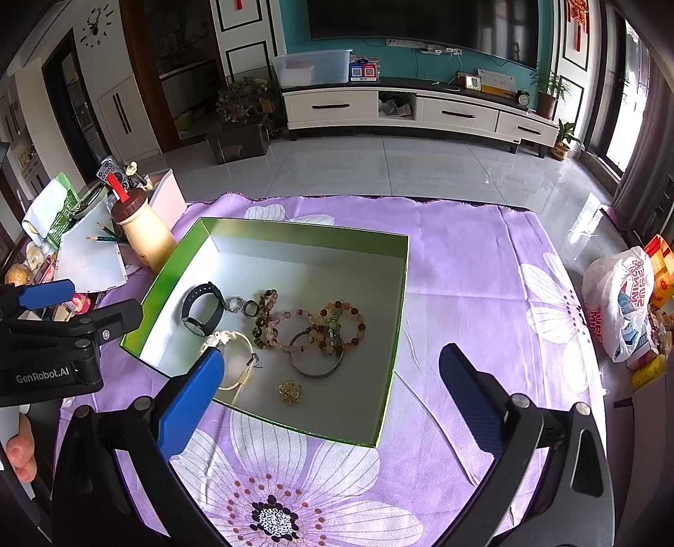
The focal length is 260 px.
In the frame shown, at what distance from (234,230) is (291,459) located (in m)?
0.283

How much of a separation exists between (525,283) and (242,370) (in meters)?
0.388

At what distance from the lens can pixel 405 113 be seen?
144.9cm

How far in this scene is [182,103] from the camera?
7.095 ft

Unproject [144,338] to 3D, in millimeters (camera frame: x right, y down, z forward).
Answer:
(-226, 78, 243)

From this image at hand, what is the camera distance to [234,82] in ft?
4.651

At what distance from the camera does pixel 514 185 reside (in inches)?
47.53

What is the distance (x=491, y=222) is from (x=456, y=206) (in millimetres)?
68

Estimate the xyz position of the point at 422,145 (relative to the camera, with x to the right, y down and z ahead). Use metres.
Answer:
(0.588, -0.848, 1.493)

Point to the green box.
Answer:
(399,290)

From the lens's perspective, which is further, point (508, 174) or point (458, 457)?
point (508, 174)

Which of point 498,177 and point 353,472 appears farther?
point 498,177

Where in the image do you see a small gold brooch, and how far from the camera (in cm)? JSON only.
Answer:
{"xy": [291, 392], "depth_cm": 23.0}

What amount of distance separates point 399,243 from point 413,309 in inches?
3.14

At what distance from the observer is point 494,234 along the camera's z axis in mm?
359

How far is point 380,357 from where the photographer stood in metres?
0.258

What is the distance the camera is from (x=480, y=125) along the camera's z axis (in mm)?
1346

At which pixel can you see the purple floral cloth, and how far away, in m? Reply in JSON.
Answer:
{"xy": [472, 269], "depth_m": 0.321}

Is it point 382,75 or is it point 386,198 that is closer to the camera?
point 386,198

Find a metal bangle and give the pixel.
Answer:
(315,353)

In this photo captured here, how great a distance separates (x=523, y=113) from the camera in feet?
3.857
